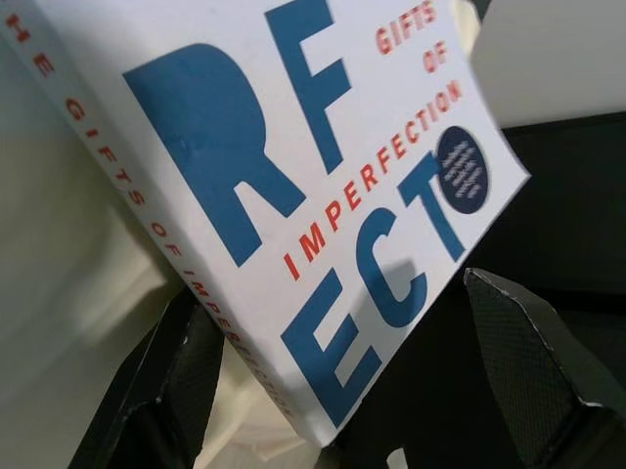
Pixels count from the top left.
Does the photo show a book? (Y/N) Y
